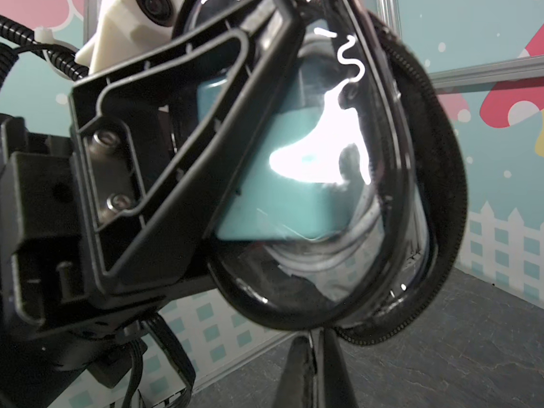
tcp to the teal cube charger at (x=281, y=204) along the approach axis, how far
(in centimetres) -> ~1.1 centimetres
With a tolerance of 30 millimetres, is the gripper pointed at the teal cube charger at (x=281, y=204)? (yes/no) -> No
